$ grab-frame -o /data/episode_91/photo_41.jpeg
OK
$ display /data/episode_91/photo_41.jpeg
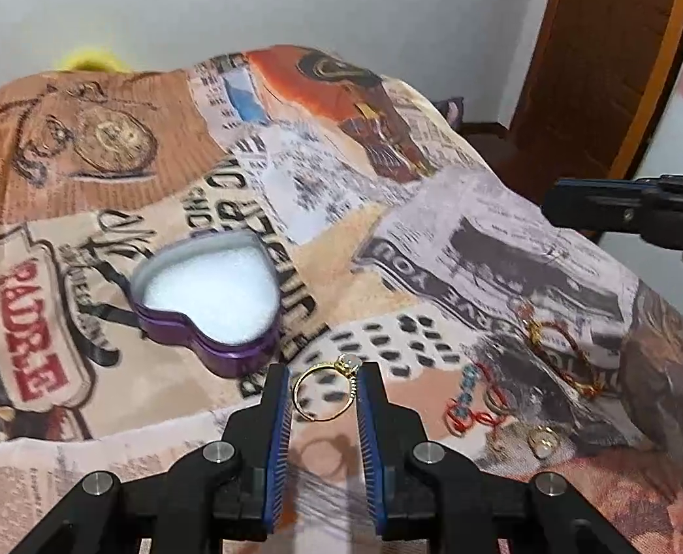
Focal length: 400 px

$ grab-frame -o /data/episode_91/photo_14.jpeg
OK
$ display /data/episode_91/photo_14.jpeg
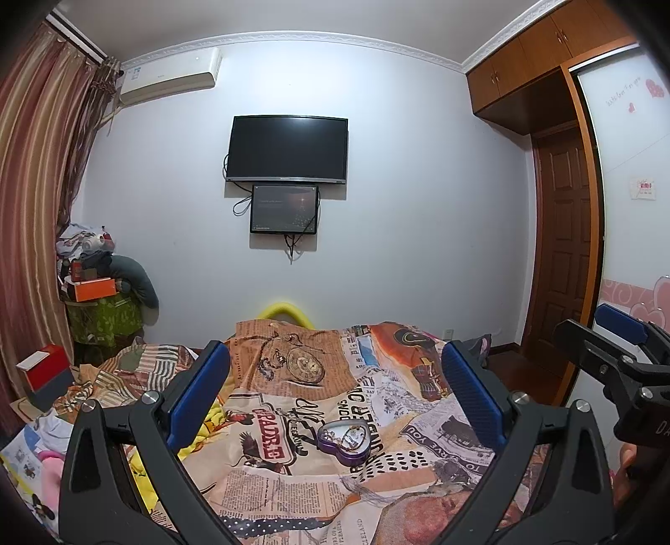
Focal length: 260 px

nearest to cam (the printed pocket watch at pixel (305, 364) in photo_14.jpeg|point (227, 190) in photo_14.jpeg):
the printed pocket watch at pixel (305, 364) in photo_14.jpeg
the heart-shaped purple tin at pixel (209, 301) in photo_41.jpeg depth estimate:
0.246m
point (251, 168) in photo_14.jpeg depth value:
1.401m
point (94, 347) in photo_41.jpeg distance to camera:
0.232m
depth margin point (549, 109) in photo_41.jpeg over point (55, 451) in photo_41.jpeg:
1.602m
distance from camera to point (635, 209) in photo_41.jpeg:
0.116m
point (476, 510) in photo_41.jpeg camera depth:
0.062m
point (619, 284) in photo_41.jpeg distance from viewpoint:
0.317m
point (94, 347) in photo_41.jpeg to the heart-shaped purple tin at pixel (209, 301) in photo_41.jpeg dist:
0.090m
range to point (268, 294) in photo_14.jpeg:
1.590m
